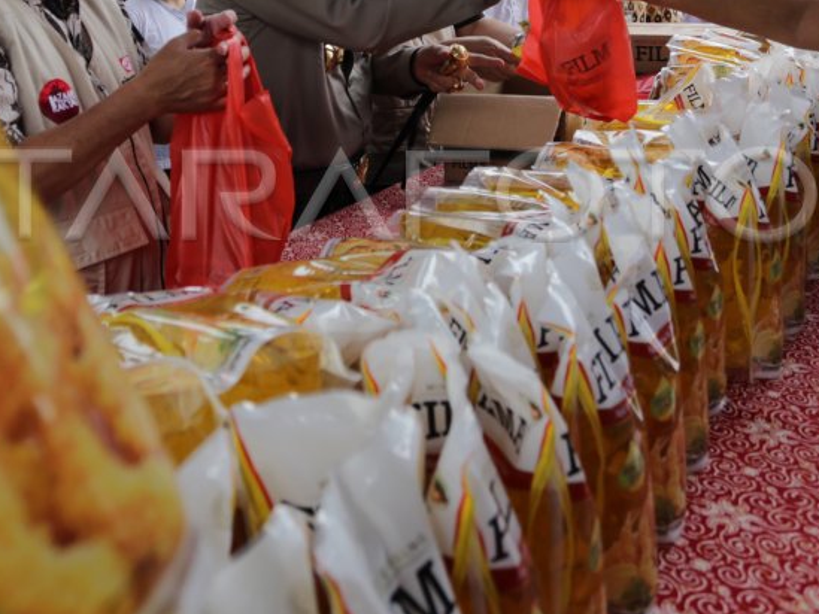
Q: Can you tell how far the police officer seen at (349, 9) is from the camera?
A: 202 cm.
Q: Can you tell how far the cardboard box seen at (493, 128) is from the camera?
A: 212 cm.
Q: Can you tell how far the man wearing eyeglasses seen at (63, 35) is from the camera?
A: 171 cm.
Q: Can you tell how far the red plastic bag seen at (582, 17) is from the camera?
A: 183 cm.
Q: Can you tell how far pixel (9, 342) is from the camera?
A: 64 cm.
